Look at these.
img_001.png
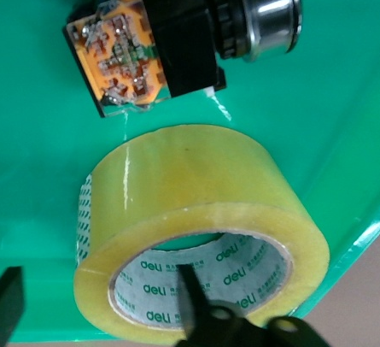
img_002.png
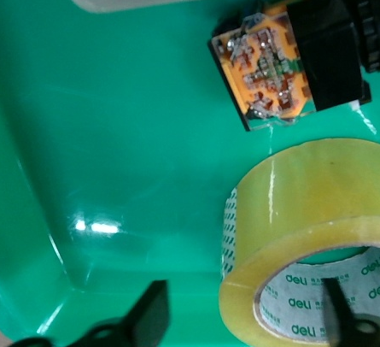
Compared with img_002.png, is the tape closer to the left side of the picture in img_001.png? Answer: yes
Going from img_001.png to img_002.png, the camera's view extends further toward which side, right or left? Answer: left
